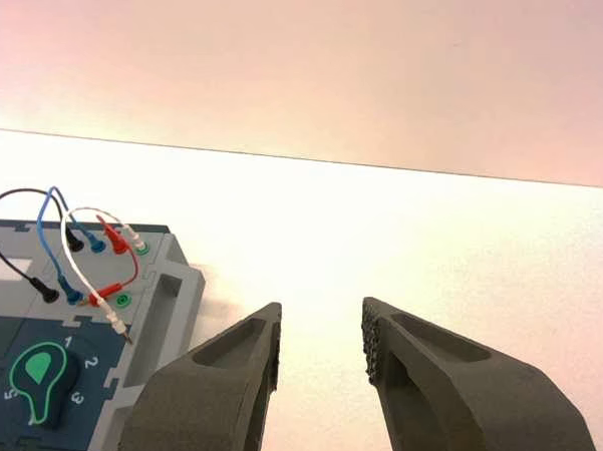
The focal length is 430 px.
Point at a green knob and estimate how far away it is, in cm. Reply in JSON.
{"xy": [45, 371], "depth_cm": 32.0}
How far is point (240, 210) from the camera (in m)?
0.552
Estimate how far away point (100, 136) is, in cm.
62.1
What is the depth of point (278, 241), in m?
0.523
